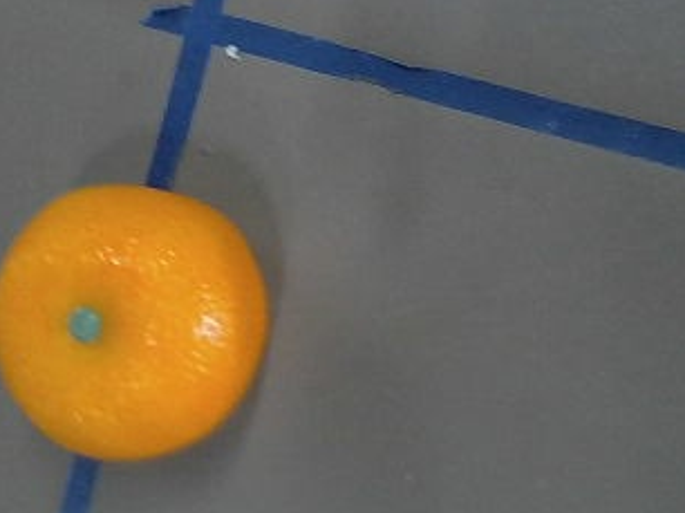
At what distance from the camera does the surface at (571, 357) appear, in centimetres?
29.4 centimetres
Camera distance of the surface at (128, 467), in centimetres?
33.4 centimetres
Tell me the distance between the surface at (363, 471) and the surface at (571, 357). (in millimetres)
71 millimetres
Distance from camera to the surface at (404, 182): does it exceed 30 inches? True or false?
false
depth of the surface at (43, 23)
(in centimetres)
33.6 centimetres
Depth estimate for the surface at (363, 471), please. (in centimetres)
31.3 centimetres
